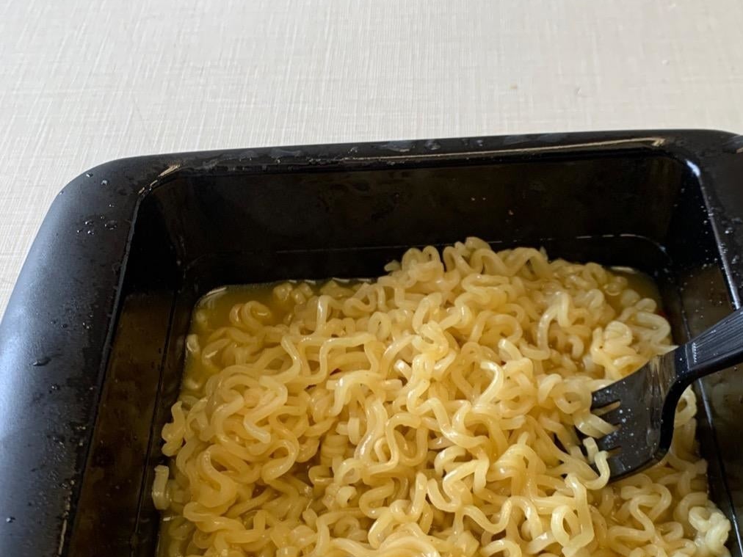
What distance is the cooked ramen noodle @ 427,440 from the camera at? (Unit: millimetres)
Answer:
~287 millimetres
